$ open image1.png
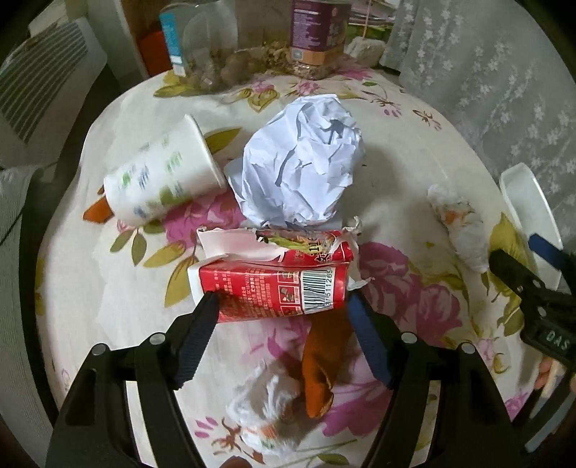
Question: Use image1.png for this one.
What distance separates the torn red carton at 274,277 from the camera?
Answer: That's 10.9 cm.

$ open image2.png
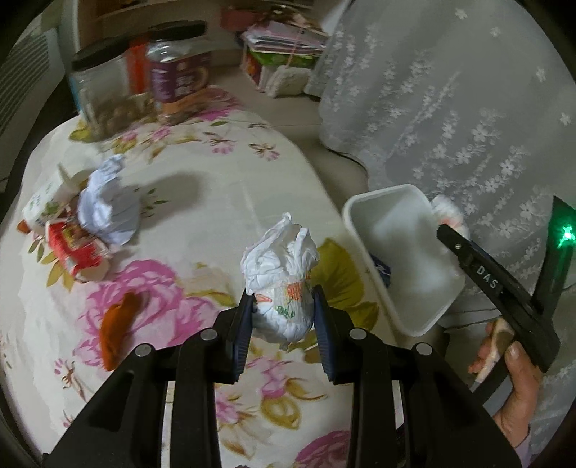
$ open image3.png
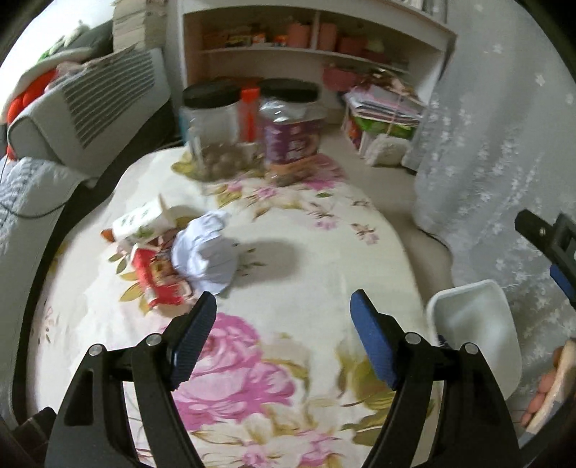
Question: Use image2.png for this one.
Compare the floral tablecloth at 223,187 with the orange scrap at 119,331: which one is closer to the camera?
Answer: It's the orange scrap.

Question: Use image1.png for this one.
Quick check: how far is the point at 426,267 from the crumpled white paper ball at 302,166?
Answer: It's about 13.2 cm.

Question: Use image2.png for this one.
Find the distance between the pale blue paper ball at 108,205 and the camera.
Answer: Looks like 15.8 cm.

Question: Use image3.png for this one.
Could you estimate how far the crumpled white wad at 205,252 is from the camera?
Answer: About 19.4 cm from the camera.

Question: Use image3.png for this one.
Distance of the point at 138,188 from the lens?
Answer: The point at 138,188 sits about 35.1 cm away.

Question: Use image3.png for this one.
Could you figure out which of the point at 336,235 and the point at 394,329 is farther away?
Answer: The point at 336,235, by depth.

